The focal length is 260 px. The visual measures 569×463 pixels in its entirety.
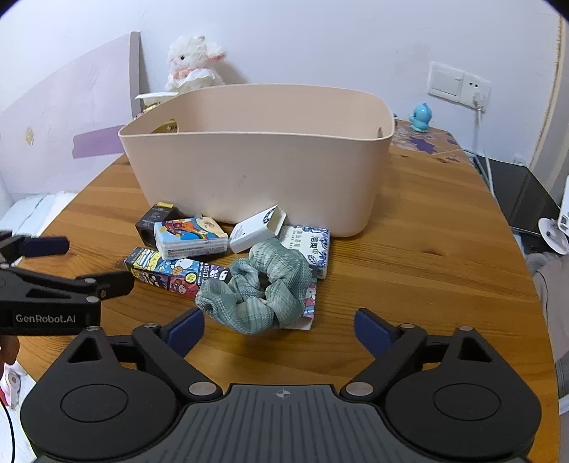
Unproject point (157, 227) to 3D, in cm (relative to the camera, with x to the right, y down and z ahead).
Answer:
(-12.1, -2.3, 23.9)

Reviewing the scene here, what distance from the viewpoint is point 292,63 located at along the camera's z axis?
53.5 cm

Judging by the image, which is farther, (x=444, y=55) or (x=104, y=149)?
(x=104, y=149)

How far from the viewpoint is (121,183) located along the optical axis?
1.280 feet

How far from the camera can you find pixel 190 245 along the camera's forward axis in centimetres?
23.2

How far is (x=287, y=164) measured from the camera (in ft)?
0.687

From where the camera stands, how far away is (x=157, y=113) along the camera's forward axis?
0.304 m

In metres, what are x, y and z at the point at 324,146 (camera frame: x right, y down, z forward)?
(0.032, -0.079, 0.190)

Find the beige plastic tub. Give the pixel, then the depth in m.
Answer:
[256,157], 0.210 m

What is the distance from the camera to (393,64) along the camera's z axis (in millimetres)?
474

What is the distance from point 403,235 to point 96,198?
1.523ft

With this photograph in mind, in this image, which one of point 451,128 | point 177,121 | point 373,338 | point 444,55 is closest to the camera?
point 373,338

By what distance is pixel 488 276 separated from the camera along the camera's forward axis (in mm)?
234

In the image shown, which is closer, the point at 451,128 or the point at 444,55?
the point at 444,55

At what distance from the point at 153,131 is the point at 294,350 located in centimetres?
31.9

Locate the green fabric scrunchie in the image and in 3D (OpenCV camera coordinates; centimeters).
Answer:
[258, 285], at (-1.9, 2.7, 20.8)

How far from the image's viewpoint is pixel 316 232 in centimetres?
25.4

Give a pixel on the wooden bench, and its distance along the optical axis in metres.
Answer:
(409, 271), 0.246 metres

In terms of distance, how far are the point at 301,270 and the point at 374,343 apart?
89 mm

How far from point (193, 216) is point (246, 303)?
0.513ft
